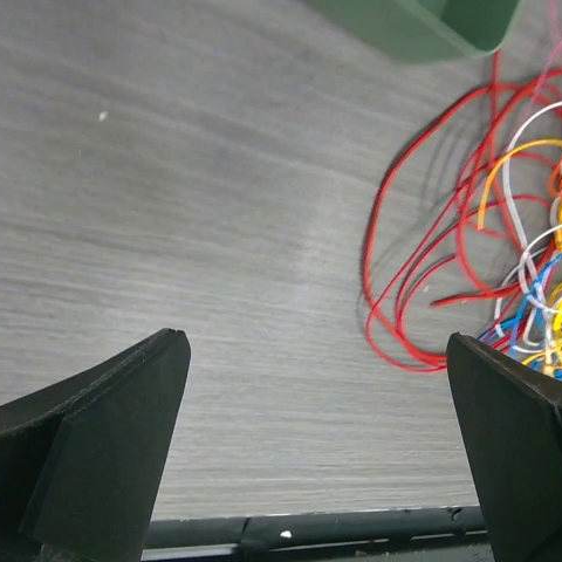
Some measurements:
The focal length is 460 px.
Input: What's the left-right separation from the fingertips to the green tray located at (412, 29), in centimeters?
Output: 4.1 cm to the right, roughly.
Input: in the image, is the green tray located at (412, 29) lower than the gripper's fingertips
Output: No.
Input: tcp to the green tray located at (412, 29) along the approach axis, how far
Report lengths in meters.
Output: 0.123 m forward.
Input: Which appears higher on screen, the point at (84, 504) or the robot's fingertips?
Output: The robot's fingertips are higher in the 2D image.
